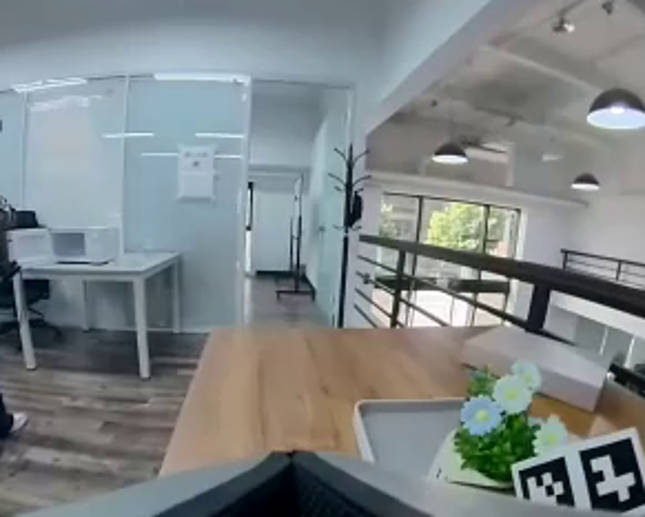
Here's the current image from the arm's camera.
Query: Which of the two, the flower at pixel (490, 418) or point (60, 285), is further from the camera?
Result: point (60, 285)
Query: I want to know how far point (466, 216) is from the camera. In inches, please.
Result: around 284.5 inches
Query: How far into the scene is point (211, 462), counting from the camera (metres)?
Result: around 0.411 metres
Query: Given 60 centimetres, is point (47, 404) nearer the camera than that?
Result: no
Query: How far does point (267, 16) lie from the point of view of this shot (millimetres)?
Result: around 2836 millimetres
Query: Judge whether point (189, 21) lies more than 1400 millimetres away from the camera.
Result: yes
